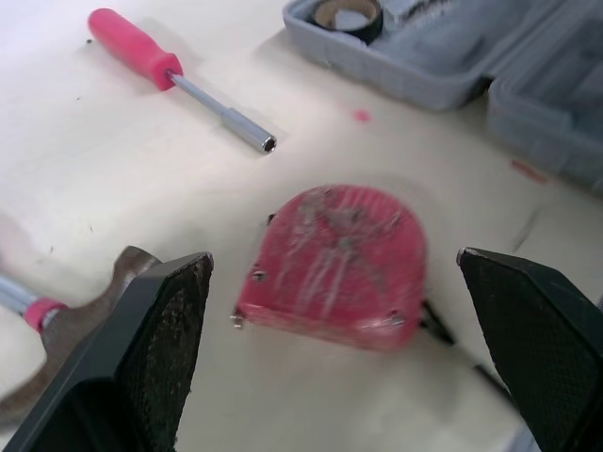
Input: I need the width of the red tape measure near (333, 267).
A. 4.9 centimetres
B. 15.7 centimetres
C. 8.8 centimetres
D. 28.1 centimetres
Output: A.
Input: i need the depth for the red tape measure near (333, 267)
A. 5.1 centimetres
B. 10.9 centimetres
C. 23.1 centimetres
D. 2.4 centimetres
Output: B.
